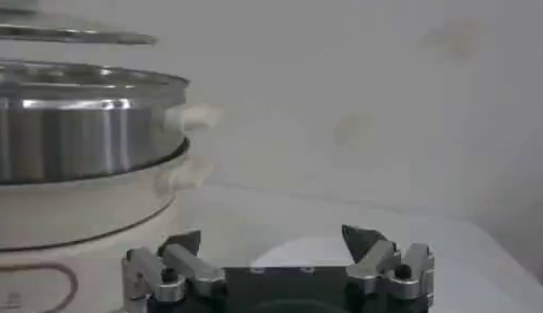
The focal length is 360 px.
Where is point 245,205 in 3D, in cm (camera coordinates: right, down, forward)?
(-4.7, 8.9, 63.9)

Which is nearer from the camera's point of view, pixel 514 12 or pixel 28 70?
pixel 28 70

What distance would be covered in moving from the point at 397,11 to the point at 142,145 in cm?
50.4

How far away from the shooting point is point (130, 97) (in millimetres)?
294

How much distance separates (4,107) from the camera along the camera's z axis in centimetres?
24.3

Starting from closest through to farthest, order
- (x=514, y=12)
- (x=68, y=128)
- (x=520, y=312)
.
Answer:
(x=68, y=128) → (x=520, y=312) → (x=514, y=12)

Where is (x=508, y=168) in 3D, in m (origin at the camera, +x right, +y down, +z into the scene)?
(0.426, 0.021, 0.653)

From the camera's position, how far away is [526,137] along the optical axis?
2.083 feet

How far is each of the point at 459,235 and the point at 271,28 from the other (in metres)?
0.492

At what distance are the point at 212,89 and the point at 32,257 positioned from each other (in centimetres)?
45.9

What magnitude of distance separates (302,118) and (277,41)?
0.486 ft

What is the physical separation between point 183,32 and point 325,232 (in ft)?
1.444

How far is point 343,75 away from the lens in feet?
2.121

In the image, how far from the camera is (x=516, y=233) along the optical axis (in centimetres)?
68.0

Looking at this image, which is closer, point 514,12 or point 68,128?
point 68,128

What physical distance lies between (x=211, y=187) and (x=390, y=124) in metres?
0.360

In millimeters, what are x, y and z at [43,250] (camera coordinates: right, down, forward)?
(-186, 76, 282)

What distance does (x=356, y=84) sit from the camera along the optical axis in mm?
648

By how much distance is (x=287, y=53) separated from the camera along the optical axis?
648 millimetres

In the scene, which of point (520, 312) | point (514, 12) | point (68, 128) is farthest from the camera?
point (514, 12)

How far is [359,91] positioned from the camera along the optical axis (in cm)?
65.0

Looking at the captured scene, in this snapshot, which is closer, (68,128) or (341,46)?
(68,128)

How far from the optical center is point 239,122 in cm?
68.8
